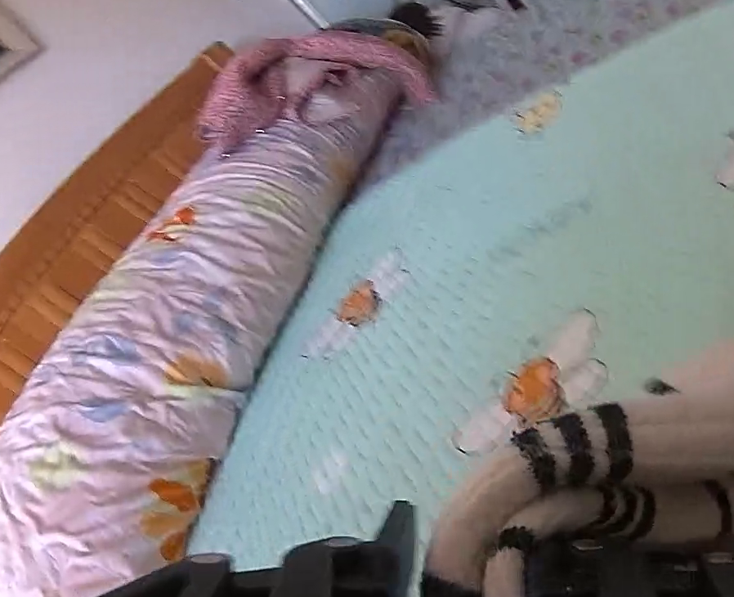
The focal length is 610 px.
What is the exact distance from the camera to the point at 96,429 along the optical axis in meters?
0.759

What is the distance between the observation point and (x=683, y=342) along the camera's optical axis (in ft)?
1.242

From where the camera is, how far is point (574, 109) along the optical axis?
2.567 ft

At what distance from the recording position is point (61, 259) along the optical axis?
129.1 cm

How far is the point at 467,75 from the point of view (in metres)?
1.348

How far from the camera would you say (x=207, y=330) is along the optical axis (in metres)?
0.884

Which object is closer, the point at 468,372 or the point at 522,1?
the point at 468,372

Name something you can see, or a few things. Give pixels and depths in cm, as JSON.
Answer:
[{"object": "pink garment", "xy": [301, 76], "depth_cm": 127.3}, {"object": "long floral bolster", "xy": [137, 361], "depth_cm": 82.9}, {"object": "wooden headboard", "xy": [0, 328], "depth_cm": 112.8}]

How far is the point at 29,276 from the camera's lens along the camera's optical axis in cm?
122.1

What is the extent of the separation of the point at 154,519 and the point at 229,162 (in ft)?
2.227

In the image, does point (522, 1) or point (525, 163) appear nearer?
point (525, 163)

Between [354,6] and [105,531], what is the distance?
2387 millimetres

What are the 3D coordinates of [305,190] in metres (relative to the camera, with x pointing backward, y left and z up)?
(-1.130, 0.117, 0.200)

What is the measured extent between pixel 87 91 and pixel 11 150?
32.1 centimetres

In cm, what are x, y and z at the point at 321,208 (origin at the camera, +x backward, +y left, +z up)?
(-114.9, 8.7, 17.0)

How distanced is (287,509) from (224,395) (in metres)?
0.280

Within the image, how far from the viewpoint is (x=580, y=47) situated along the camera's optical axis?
0.966 metres

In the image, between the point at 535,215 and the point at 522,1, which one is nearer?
the point at 535,215
